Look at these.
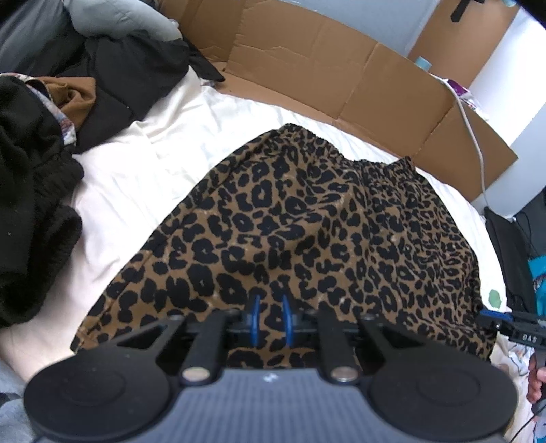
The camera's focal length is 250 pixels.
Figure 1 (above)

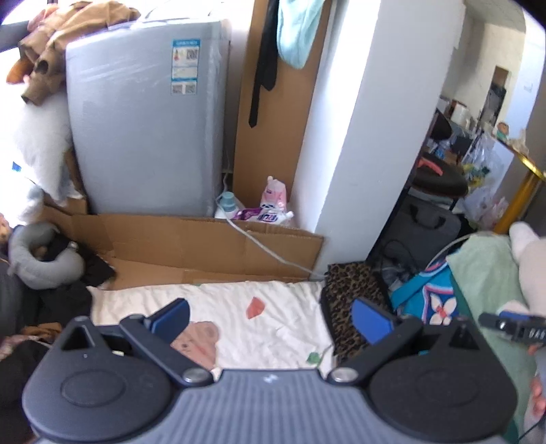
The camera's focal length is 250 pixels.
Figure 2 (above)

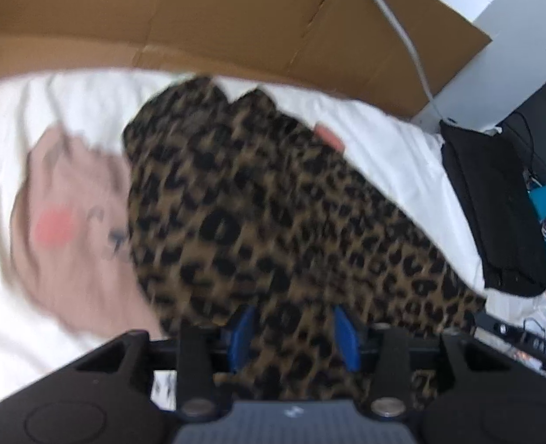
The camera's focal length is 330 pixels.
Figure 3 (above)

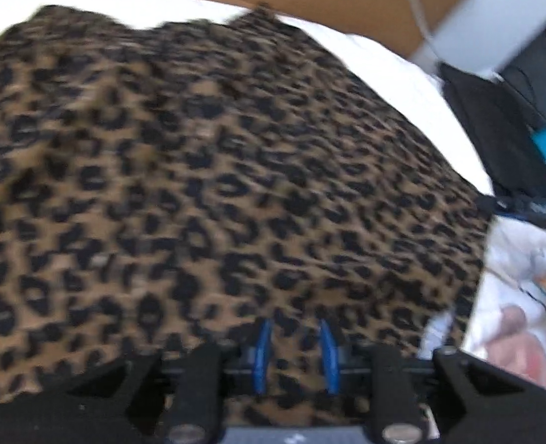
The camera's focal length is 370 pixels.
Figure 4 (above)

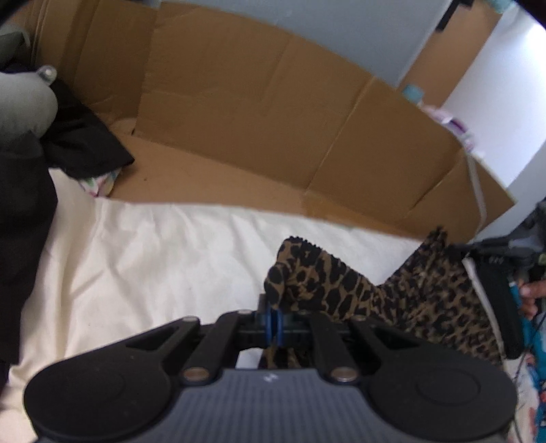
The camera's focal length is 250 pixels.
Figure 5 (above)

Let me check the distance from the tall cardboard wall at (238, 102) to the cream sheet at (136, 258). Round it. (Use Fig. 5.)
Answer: approx. 10 in
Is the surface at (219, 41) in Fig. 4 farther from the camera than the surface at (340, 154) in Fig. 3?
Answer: no
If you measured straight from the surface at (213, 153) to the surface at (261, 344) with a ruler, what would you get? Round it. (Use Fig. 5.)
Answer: approx. 14 in
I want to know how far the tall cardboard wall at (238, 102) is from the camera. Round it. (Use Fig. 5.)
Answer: approx. 13 in
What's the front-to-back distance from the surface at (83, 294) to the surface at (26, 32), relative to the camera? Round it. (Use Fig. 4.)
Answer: approx. 2 in
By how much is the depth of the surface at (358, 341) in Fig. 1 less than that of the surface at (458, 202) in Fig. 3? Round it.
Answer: 15 in
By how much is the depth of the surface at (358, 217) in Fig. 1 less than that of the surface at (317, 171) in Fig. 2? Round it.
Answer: 16 in
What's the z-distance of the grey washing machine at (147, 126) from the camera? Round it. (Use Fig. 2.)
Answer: approx. 23 in
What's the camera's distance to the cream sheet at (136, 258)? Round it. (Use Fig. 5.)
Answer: approx. 8 in
